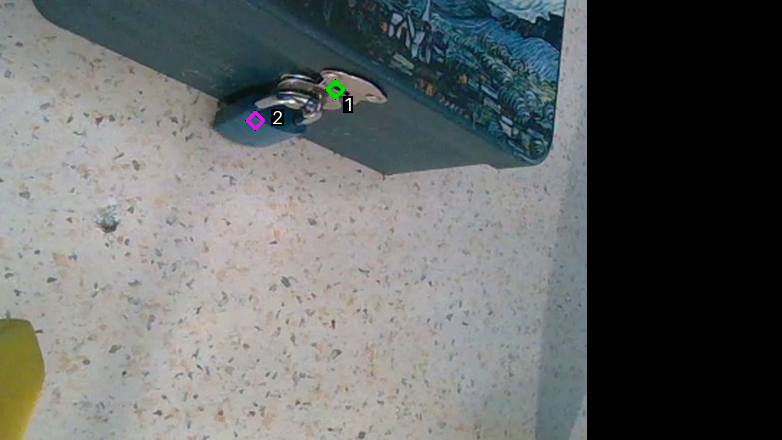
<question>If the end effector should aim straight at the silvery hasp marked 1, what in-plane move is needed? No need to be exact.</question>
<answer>1 cm right, then 1 cm up</answer>
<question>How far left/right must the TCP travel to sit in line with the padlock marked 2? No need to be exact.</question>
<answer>2 cm left</answer>
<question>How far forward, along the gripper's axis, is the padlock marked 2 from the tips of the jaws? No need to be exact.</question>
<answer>~11 cm</answer>
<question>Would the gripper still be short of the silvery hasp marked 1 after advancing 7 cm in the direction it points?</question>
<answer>Yes</answer>
